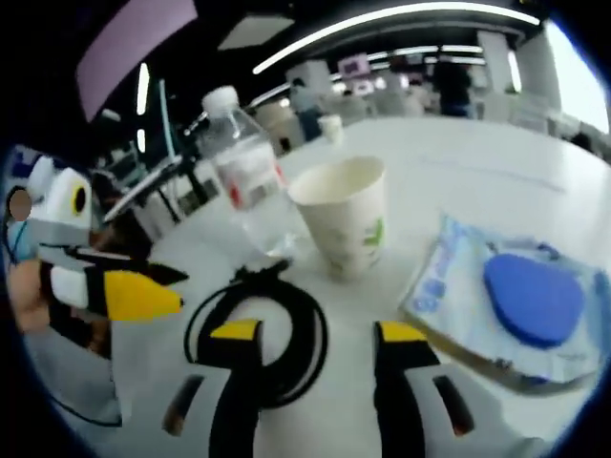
[INFO] closest between the spot at pixel (182, 124) and the spot at pixel (280, 160): The spot at pixel (280, 160).
[INFO] closest between the spot at pixel (383, 188) and the spot at pixel (361, 135): The spot at pixel (383, 188).
[INFO] closest between the spot at pixel (407, 278) and the spot at pixel (284, 397): The spot at pixel (284, 397).
[INFO] distance from camera to the spot at pixel (168, 190): 54.8 in.
[INFO] range the spot at pixel (361, 135) to the spot at pixel (284, 397): 26.6 in.
